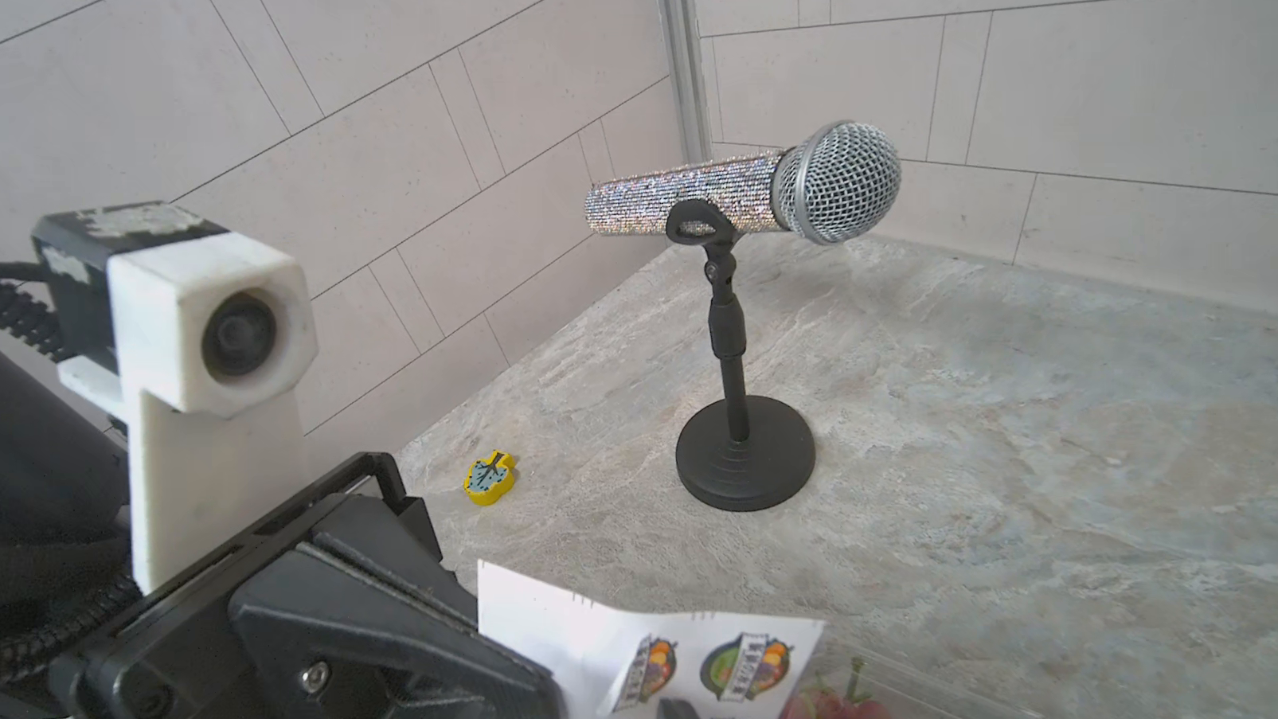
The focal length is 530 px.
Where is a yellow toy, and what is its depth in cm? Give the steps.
Pixel: (491, 478)
Edge pixels: (468, 495), (513, 458)
Apparent size = √((513 − 468)² + (495 − 458)²) = 58 px
Real size ≈ 5.7 cm
Distance from the camera = focal length × real size ÷ apparent size = 530 × 5.7 ÷ 58 = 52.1 cm
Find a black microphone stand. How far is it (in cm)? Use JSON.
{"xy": [746, 455], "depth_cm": 44.7}
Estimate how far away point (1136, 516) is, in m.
0.341
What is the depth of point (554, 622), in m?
0.119
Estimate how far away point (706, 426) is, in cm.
48.4
